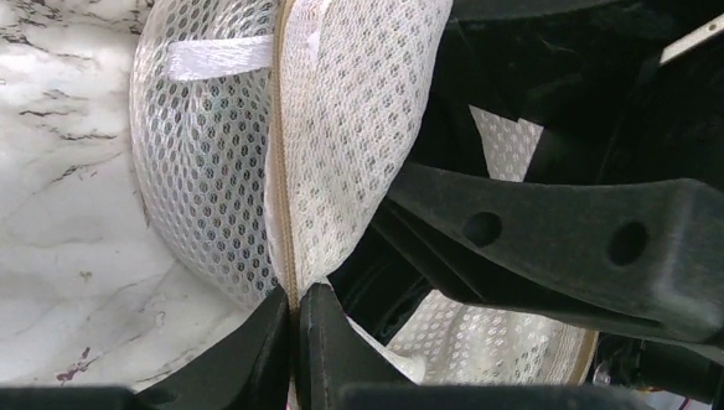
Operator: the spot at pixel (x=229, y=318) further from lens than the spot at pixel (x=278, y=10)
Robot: yes
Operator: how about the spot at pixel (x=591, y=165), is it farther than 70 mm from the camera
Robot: yes
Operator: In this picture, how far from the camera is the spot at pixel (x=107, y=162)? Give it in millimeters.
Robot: approx. 180 mm
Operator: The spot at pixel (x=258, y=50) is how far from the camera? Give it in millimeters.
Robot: approx. 140 mm
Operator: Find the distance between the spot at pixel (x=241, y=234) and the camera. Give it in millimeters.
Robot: approx. 157 mm
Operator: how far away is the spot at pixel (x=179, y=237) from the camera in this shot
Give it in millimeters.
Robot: approx. 176 mm
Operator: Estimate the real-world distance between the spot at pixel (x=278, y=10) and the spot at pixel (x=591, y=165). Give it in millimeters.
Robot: approx. 90 mm
